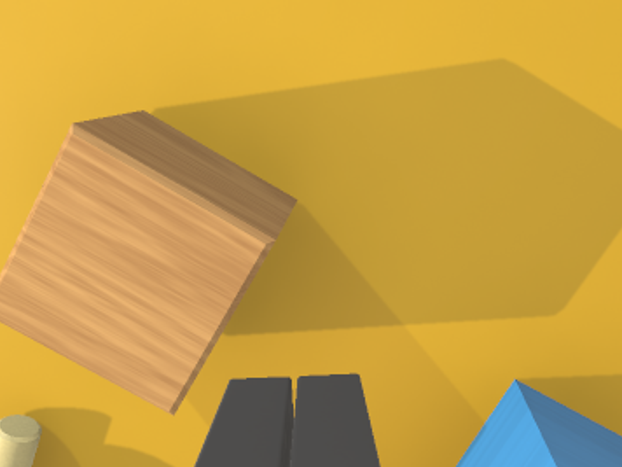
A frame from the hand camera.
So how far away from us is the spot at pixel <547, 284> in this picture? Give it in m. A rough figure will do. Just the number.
0.18
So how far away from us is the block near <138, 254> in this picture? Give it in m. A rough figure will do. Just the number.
0.14
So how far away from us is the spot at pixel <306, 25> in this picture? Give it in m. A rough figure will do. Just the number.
0.17
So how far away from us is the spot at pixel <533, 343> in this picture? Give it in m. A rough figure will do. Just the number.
0.18
